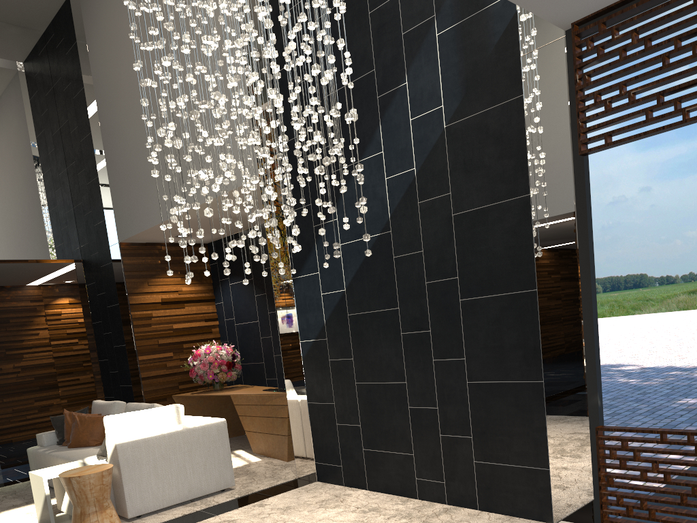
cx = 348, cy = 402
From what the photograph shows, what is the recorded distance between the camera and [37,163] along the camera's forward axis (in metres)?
8.21

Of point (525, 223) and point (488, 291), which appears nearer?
point (525, 223)

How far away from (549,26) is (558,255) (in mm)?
1228

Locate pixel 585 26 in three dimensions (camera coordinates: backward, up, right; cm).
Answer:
(-303, 194, 123)

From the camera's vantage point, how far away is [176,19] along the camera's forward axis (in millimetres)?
5814

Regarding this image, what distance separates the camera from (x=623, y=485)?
326 cm

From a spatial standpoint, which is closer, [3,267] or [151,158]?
[151,158]

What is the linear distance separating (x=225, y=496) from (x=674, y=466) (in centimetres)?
360

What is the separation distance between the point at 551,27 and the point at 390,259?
1.70 metres

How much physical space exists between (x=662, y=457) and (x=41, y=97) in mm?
9090

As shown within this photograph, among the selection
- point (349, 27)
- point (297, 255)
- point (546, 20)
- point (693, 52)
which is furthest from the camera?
point (297, 255)

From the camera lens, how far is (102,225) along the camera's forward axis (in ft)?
26.0

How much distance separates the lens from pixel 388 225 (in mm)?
4287

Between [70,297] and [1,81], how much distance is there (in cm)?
418

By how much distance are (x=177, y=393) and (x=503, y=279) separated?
18.6 feet

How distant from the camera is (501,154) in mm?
3556

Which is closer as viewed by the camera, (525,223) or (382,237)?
(525,223)

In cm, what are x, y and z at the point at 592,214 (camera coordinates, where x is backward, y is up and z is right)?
(-322, 103, 134)

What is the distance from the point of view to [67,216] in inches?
334

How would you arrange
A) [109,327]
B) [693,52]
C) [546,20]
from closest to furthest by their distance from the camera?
[693,52]
[546,20]
[109,327]

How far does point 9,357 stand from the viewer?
10582 mm

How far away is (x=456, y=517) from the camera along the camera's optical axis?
4.03 m

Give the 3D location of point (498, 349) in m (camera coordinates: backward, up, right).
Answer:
(-3.80, 0.34, 0.97)
